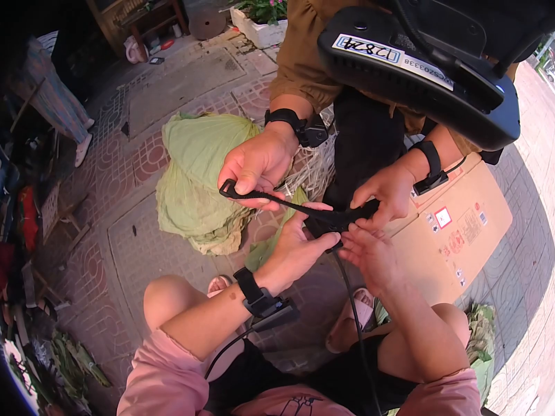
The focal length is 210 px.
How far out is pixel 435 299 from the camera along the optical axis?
0.384 meters

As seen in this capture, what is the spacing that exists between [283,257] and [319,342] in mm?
562

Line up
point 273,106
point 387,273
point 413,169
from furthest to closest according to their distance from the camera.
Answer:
point 273,106
point 413,169
point 387,273

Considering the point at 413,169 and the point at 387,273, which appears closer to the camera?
the point at 387,273

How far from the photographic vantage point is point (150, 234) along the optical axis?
83.4 centimetres

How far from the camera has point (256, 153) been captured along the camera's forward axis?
0.257m

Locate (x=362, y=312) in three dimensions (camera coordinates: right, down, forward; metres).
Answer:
(0.269, 0.338, 0.589)

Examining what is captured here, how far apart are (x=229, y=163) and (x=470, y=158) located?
767 millimetres

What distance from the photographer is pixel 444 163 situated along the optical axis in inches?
10.29

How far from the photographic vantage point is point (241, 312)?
244 mm

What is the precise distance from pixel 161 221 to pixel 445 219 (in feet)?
3.195

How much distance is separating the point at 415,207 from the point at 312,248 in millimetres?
371

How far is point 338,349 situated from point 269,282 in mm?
534

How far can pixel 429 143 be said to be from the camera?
0.864 feet

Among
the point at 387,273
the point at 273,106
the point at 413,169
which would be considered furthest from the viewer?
the point at 273,106

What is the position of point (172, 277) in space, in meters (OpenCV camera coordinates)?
(-0.181, 0.113, 0.315)

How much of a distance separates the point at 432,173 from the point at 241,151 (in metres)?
0.293

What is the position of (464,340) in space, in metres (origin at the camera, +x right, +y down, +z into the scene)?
(0.318, 0.231, 0.204)

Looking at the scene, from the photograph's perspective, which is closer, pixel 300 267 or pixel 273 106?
pixel 300 267

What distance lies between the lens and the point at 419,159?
270 millimetres

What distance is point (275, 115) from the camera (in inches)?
12.10

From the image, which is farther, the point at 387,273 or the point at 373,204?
the point at 373,204

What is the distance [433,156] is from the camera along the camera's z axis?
10.27 inches
